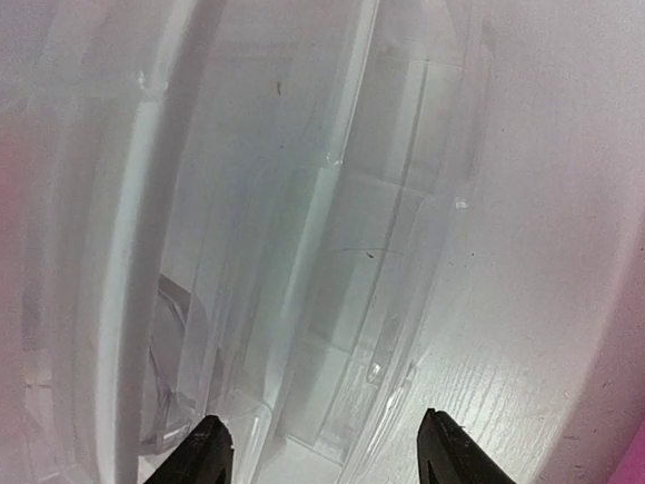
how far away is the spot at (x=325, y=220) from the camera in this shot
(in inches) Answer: Roughly 7 inches
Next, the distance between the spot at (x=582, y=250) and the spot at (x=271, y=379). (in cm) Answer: Roughly 17 centimeters
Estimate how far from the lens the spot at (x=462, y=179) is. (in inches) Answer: Roughly 6 inches
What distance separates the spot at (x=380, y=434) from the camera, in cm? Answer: Roughly 18 centimeters
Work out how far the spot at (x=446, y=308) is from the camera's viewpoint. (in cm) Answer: Roughly 17 centimeters
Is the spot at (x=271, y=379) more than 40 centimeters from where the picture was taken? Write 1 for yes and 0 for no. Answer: 0
